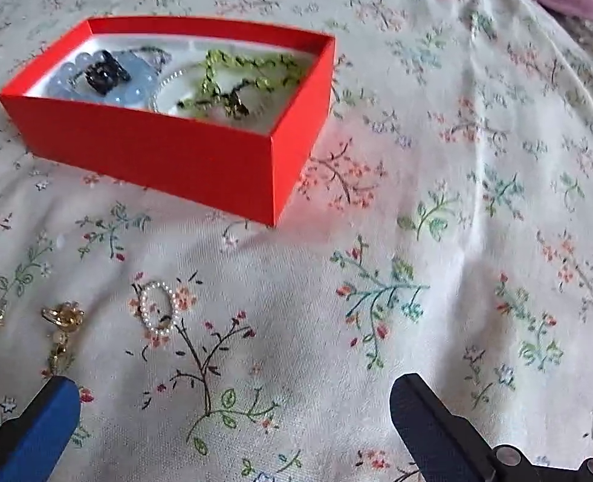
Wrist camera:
Operator: How far does the spot at (292, 61) lie from the point of view of this shot?
Options: 18.4 centimetres | 4.1 centimetres | 8.7 centimetres
Robot: 18.4 centimetres
Operator: How far away from the viewer does the spot at (330, 228) sit?
Options: 17.2 centimetres | 9.8 centimetres
Robot: 17.2 centimetres
Operator: farther from camera: the spot at (531, 183) or the spot at (437, 477)?
Options: the spot at (531, 183) | the spot at (437, 477)
Robot: the spot at (531, 183)
Operator: Where along the depth axis is the spot at (530, 392), counting from the camera?
Options: 7.4 centimetres | 23.0 centimetres | 13.1 centimetres
Robot: 13.1 centimetres
